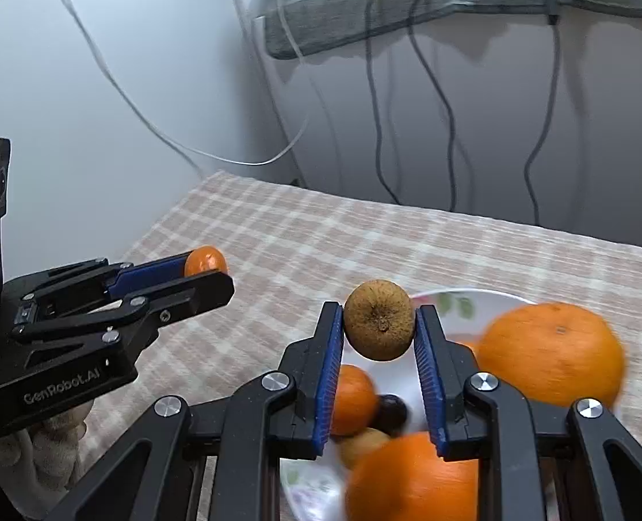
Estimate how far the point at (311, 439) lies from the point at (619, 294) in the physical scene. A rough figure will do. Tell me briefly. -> 25 cm
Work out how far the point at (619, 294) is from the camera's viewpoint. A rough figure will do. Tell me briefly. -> It's about 19 cm away.
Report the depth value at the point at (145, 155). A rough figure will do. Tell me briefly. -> I'd say 44 cm.
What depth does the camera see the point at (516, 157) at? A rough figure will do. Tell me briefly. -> Approximately 40 cm.
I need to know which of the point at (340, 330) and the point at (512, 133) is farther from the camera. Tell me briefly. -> The more distant is the point at (512, 133).
